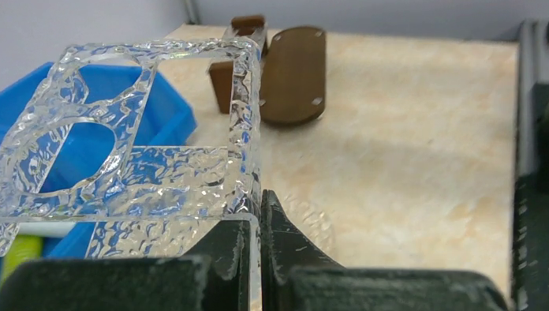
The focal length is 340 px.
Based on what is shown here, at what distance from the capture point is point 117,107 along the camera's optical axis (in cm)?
14.7

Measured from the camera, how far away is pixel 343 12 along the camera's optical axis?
0.737 metres

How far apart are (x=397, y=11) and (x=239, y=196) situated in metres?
0.696

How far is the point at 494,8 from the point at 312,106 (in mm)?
423

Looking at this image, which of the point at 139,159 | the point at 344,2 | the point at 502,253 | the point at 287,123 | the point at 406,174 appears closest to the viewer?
the point at 139,159

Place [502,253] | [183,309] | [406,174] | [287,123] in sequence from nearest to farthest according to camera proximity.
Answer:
[183,309] → [502,253] → [406,174] → [287,123]

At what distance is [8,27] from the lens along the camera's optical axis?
54.5cm

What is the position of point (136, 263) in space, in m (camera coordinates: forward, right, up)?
(0.034, -0.014, -0.011)

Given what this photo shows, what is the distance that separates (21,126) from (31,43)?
0.591 m

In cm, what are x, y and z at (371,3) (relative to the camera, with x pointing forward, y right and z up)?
(70.2, 19.6, 31.0)

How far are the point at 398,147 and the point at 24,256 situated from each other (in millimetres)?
432

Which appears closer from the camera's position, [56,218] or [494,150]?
[56,218]

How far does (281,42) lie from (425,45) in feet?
0.824

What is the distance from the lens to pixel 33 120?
136 millimetres

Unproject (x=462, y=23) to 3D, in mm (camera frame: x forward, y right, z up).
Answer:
(654, 353, 249)

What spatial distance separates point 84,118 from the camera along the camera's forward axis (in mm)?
144

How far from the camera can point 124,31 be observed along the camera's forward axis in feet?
2.441

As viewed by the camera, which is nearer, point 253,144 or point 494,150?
point 253,144

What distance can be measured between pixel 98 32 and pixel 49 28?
4.11 inches

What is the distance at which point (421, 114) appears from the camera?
0.466 m

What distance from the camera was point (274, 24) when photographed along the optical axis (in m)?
0.825

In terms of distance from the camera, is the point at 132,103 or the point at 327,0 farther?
the point at 327,0

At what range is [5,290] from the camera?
31 mm
